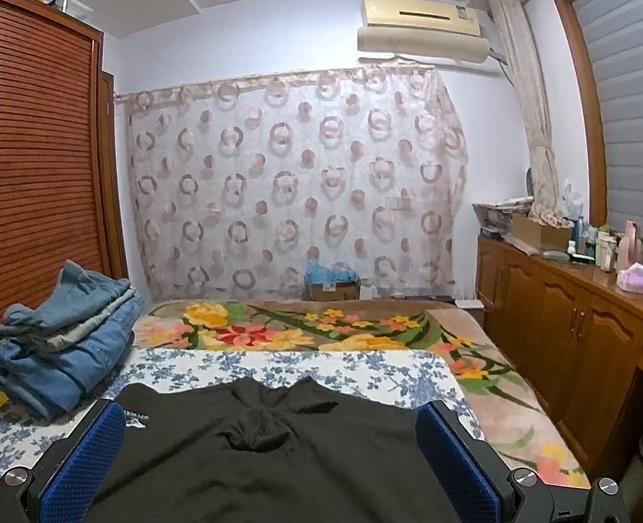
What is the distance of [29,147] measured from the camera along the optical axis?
86.0 centimetres

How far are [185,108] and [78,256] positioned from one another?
4.563 ft

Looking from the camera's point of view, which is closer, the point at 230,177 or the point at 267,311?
the point at 267,311

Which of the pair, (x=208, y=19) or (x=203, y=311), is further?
(x=208, y=19)

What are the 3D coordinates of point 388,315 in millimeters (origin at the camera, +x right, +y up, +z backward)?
(279, -216, -1425)

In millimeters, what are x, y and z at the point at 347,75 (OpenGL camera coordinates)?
(201, 1192, -2036)

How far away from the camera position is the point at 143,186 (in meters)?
2.174

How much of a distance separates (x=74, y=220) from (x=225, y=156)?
117.7 centimetres

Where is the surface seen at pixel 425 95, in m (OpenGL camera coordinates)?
(0.690, 1.061, -2.017)

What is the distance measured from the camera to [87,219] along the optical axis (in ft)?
3.986

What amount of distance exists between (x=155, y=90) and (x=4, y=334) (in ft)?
7.585

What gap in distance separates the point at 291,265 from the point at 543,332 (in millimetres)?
1514

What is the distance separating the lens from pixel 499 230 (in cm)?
197.2

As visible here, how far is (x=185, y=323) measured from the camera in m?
1.249

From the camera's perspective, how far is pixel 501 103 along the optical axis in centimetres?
199.6

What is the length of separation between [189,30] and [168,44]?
18.6cm

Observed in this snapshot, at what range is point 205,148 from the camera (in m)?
2.132

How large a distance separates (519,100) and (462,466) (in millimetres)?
2402

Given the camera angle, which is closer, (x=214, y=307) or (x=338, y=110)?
(x=214, y=307)

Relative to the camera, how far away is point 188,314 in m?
1.344

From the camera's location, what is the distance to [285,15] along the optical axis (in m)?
1.995
